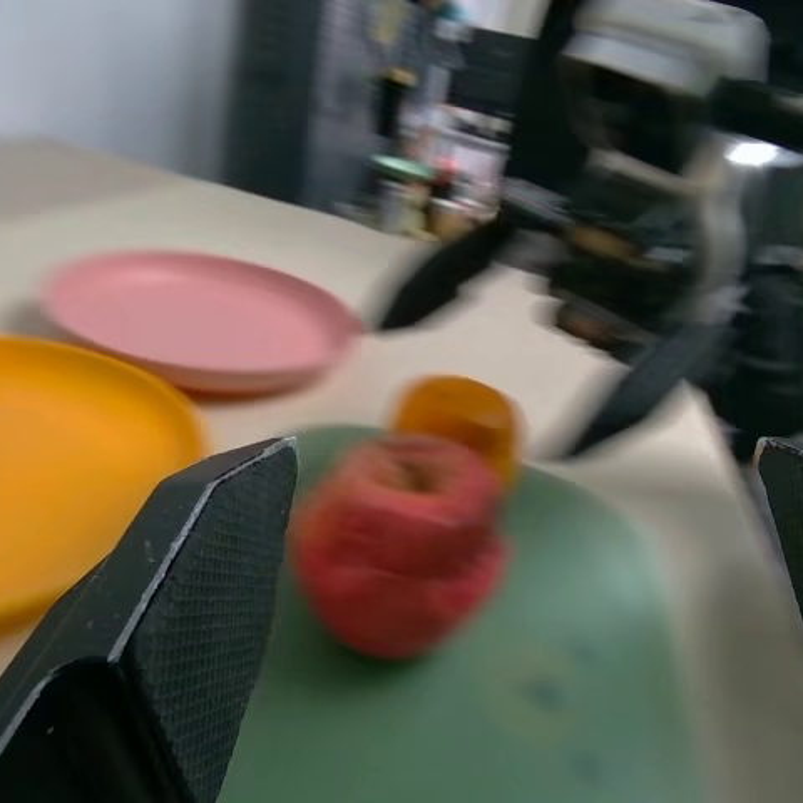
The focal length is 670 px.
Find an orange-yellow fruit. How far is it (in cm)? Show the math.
Position in the image: (455, 422)
Edge pixels: (405, 391), (521, 448)
Apparent span = sqrt((521 - 405)^2 + (448 - 391)^2) = 129 px
True span: about 6.2 cm
Depth = focal length * true span / apparent span = 670 * 6.2 / 129 = 32.2 cm
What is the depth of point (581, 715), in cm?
24.0
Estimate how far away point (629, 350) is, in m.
0.246
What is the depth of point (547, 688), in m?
0.248
